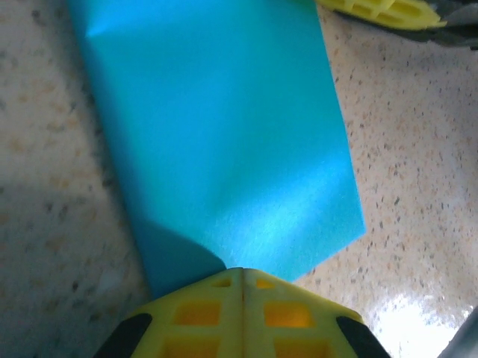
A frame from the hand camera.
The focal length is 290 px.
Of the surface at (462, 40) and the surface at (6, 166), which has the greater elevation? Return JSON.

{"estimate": "surface at (462, 40)"}

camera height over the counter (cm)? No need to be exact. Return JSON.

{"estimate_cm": 8}

